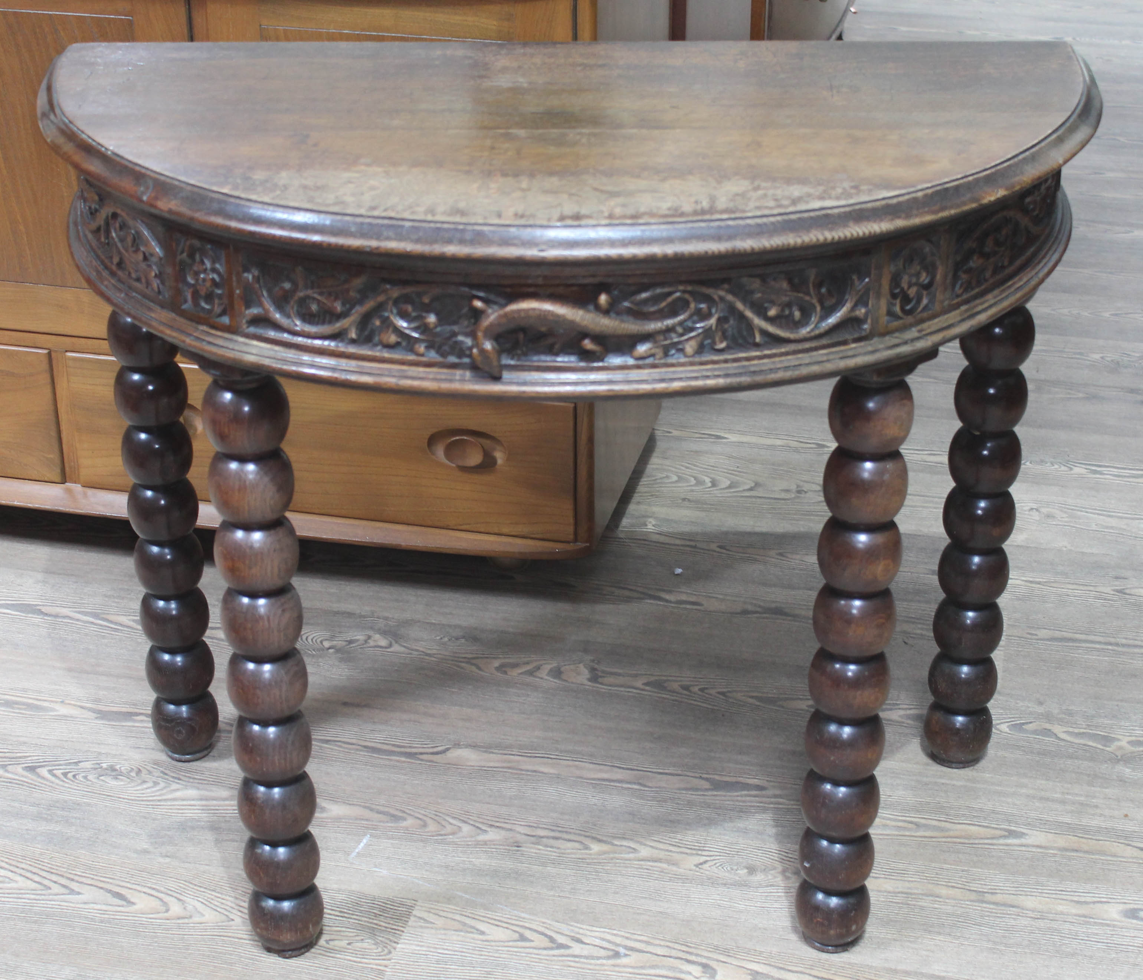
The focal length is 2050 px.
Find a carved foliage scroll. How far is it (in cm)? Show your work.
Pixel: (559, 317)
Endpoints: (248, 312), (865, 317)
Apparent span = √((865 − 248)² + (317 − 312)²) = 617 px
Real span ≈ 54.0 cm
Distance = focal length × real span / apparent span = 2050 × 54.0 / 617 = 179.4 cm
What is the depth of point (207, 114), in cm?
198.8
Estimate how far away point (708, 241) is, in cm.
172.3
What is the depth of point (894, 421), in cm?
190.7
